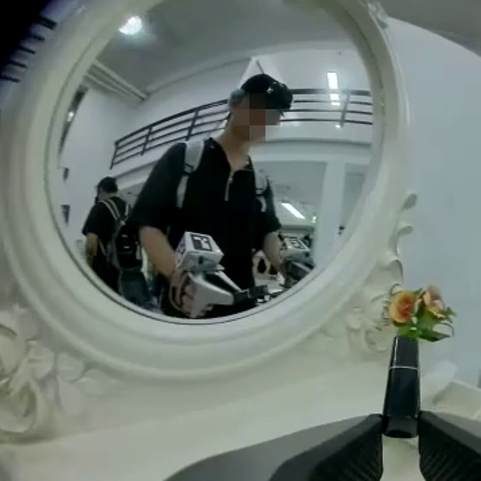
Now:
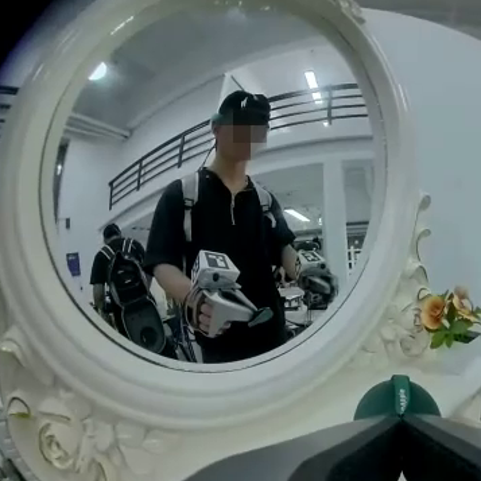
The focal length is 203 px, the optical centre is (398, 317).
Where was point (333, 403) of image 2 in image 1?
[285, 385]
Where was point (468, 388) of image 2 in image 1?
[429, 389]
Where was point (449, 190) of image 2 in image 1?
[440, 201]
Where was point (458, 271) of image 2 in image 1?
[438, 280]
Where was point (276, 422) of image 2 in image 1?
[220, 388]
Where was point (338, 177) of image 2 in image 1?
[339, 179]
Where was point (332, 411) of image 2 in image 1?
[283, 394]
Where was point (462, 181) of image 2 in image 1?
[454, 194]
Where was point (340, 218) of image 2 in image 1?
[333, 220]
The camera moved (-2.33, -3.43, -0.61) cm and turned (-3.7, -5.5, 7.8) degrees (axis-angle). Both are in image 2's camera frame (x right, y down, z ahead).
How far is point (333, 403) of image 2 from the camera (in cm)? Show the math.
Match in image 1: (285, 385)
Lens distortion: too large to triangulate
Depth by eye ≈ 27.8 cm
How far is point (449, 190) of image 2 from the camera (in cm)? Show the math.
Match in image 1: (440, 201)
Lens distortion: too large to triangulate
Depth by eye ≈ 58.0 cm
